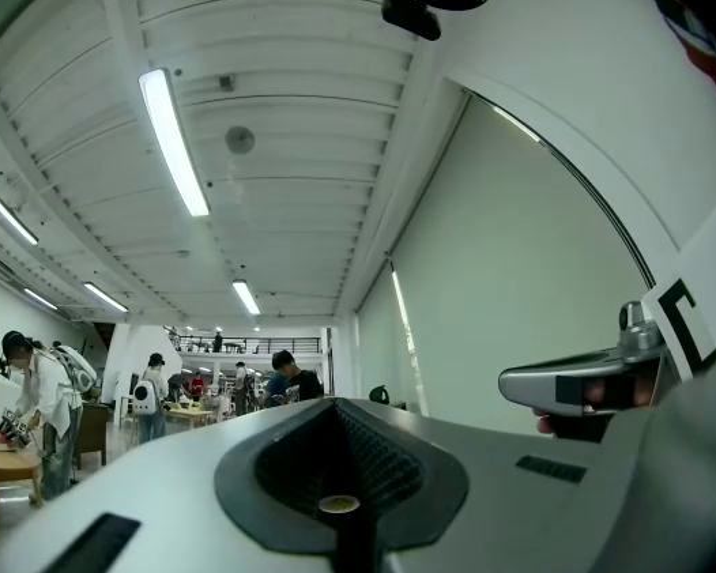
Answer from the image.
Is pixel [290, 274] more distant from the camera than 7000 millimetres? No.
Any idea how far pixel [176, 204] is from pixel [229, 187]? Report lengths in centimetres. They're about 79.4 centimetres apart.
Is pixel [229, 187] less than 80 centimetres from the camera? No.
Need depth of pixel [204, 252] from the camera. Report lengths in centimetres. 261.5 centimetres or so.
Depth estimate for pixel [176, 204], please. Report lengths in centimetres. Depth: 186.8 centimetres.
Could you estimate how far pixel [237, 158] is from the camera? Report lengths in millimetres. Roughly 1669 millimetres from the viewpoint.
